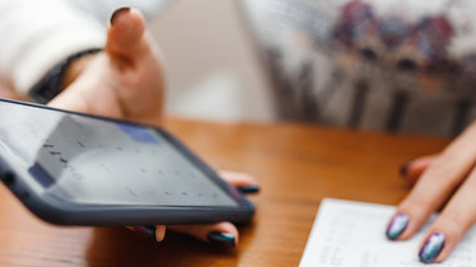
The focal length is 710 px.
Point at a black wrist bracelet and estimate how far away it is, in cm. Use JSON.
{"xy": [55, 78], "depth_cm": 45.6}
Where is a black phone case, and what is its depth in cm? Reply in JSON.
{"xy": [73, 209], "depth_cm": 27.6}
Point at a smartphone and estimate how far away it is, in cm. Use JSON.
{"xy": [91, 164], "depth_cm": 31.5}
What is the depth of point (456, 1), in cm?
50.7
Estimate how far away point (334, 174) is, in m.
0.47
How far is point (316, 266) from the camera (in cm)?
36.3
